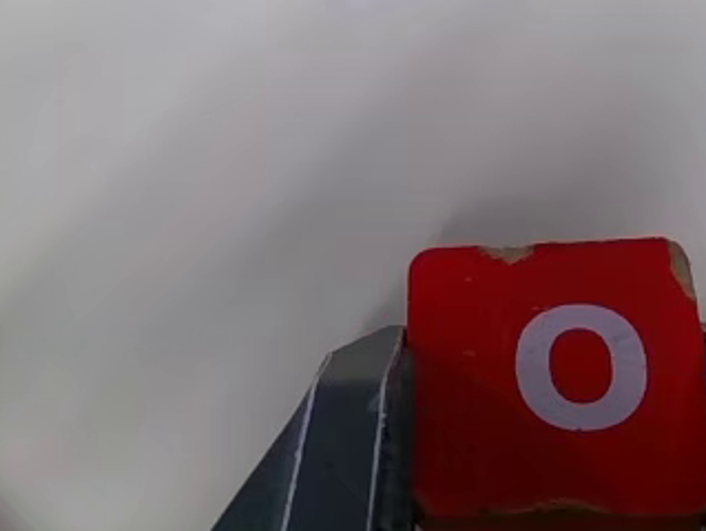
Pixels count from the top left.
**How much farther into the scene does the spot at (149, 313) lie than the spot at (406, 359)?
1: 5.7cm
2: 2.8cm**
2

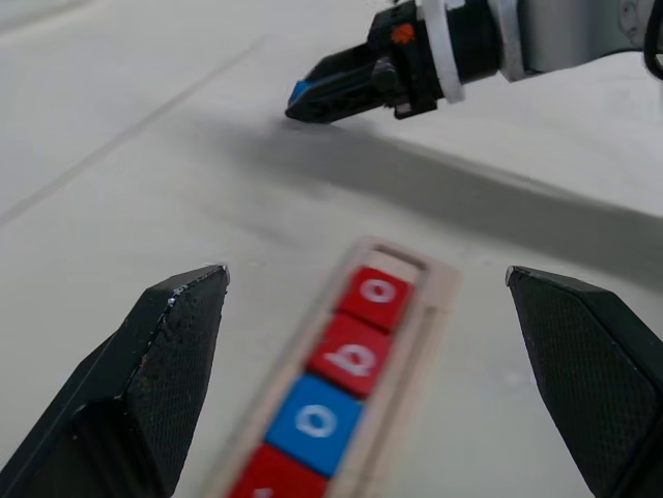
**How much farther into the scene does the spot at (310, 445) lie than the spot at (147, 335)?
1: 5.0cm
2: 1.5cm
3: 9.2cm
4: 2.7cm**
3

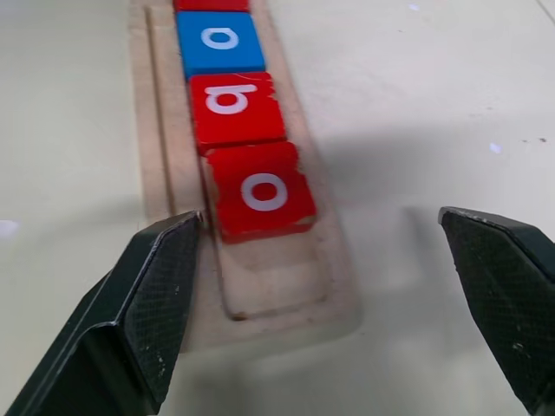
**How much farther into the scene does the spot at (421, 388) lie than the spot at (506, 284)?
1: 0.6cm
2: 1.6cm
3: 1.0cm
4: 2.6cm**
4

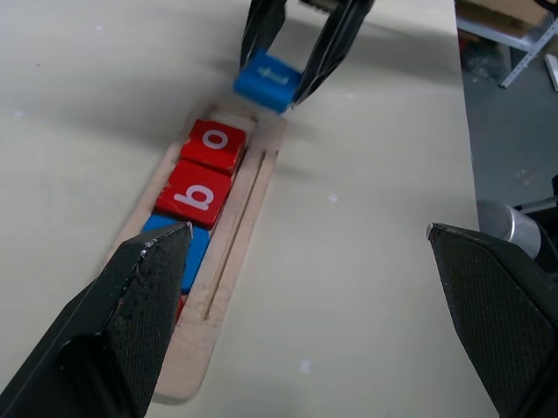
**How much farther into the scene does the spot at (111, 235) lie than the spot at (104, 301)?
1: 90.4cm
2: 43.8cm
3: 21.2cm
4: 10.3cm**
4

